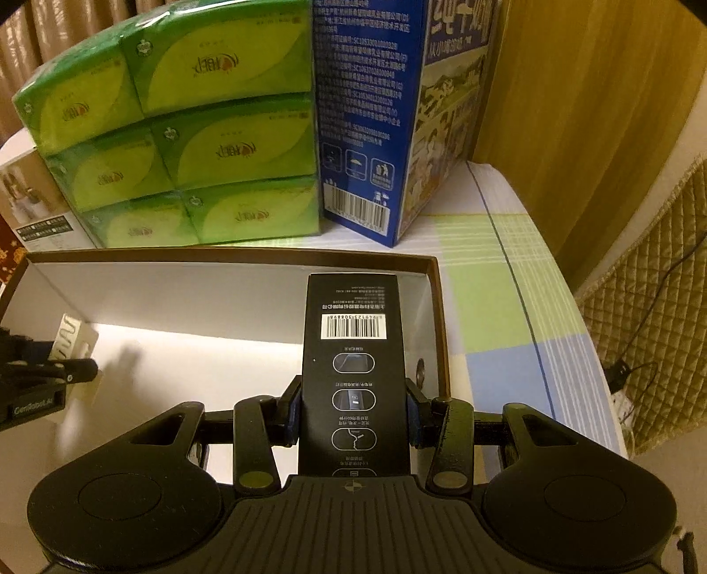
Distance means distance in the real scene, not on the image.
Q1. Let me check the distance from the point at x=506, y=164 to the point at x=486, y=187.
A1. ~8.8 centimetres

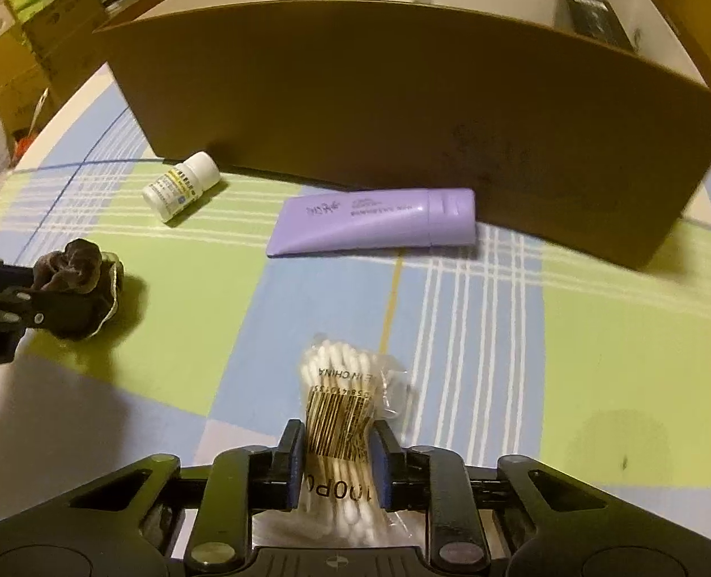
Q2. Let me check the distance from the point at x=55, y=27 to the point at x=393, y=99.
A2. ~118.2 centimetres

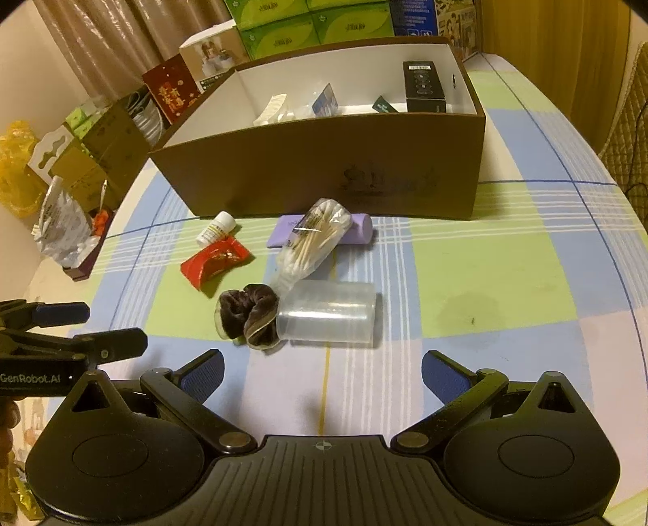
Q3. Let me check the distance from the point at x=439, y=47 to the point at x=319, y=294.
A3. ~37.4 centimetres

